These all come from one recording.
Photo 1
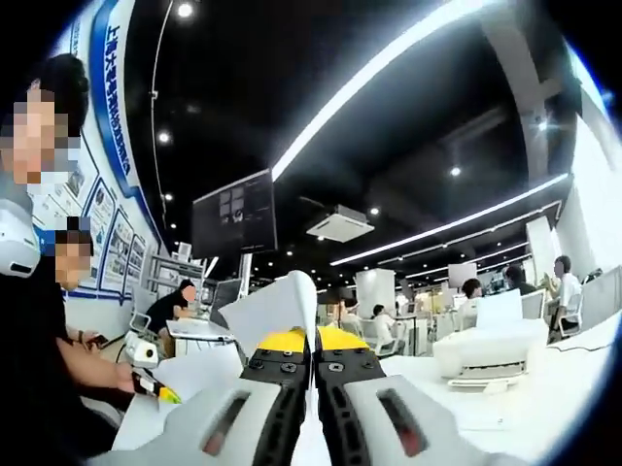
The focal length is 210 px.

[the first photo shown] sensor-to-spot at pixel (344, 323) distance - 3.31 m.
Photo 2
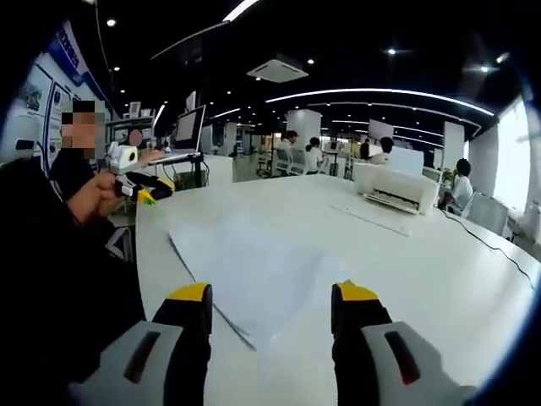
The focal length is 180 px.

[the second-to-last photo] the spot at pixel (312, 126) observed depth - 1.68 m.
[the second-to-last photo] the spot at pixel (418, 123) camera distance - 1.89 m.
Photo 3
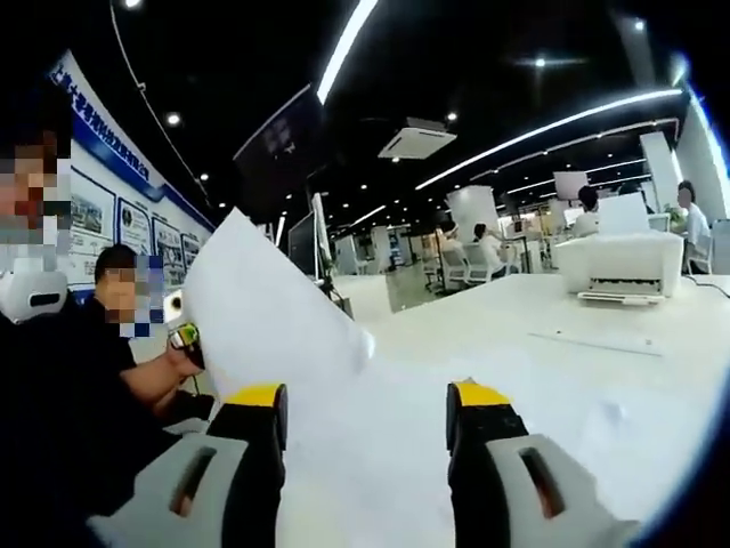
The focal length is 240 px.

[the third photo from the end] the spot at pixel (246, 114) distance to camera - 1.90 m.
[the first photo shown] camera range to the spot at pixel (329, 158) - 2.55 m.
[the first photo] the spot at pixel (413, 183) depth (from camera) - 2.83 m.
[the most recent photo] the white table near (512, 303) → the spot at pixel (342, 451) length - 0.59 m.
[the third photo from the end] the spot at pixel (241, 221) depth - 0.86 m.
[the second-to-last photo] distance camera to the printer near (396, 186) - 0.64 m.
